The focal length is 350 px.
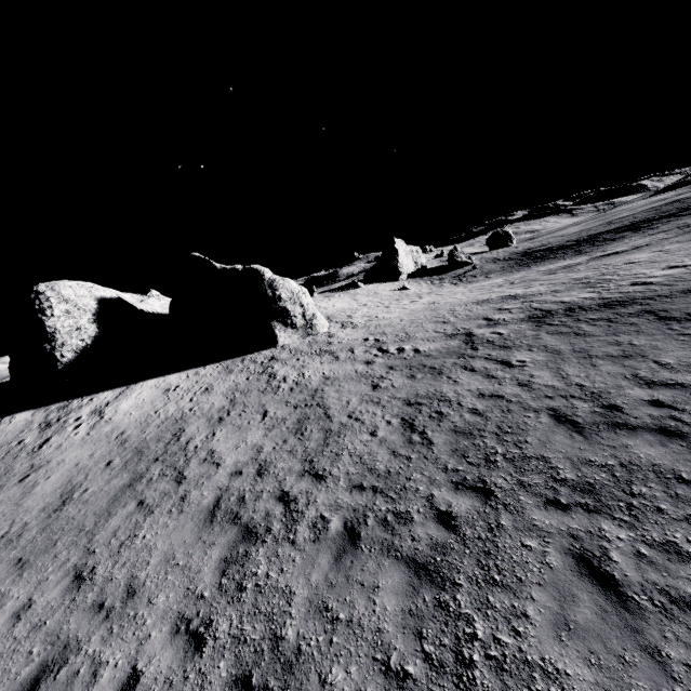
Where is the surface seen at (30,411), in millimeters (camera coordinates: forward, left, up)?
(19533, 17796, -3740)

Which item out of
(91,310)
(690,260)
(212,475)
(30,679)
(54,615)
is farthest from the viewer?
(91,310)

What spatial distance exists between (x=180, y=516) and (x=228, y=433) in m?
4.17

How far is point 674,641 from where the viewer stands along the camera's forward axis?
4085mm

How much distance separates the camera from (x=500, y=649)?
177 inches

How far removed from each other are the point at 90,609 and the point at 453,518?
24.8 ft

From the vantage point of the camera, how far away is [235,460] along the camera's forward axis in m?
11.2

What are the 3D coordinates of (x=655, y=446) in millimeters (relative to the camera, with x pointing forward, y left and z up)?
(6920, -6192, -2011)

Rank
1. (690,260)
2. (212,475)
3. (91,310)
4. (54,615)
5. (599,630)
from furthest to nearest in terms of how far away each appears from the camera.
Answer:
(91,310)
(690,260)
(212,475)
(54,615)
(599,630)

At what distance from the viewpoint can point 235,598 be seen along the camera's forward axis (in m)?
6.39

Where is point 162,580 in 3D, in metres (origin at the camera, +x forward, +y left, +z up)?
(7.26, 3.84, -4.93)

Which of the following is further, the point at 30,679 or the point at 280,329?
the point at 280,329

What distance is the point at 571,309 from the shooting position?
53.4 feet

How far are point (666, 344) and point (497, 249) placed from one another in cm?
7172

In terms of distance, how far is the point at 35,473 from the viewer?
13.6 meters

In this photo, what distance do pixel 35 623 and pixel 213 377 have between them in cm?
1361

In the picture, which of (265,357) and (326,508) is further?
(265,357)

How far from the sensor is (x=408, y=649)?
4.81m

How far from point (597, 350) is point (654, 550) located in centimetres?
795

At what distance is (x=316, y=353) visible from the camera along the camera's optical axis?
68.0ft

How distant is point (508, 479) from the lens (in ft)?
23.8

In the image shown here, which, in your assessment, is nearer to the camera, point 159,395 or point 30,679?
point 30,679

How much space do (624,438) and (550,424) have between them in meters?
1.46
